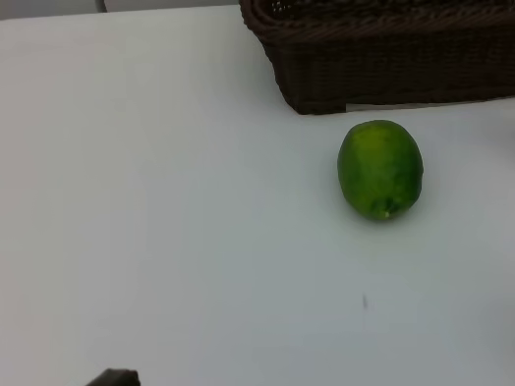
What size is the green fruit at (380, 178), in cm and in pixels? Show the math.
Real size ~ 7.4 cm
Edges: (380, 120), (380, 220)
Apparent size = 220 - 120 = 100 px
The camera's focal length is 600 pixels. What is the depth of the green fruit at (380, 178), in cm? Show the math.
Distance = focal length * real size / apparent size = 600 * 7.4 / 100 = 44.4 cm
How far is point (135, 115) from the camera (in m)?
0.537
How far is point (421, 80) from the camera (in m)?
0.496
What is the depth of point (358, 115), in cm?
52.7
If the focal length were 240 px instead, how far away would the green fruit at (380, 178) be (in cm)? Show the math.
Distance = focal length * real size / apparent size = 240 * 7.4 / 100 = 17.8 cm
